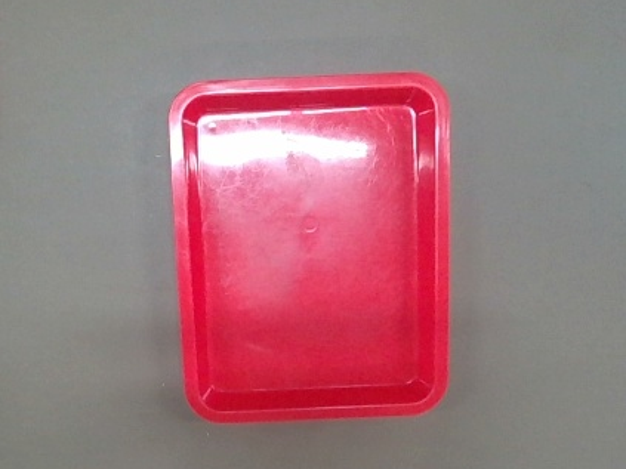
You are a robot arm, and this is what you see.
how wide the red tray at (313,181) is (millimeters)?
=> I'd put it at 260 millimeters.
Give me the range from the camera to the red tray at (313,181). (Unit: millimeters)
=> It's about 573 millimeters away.
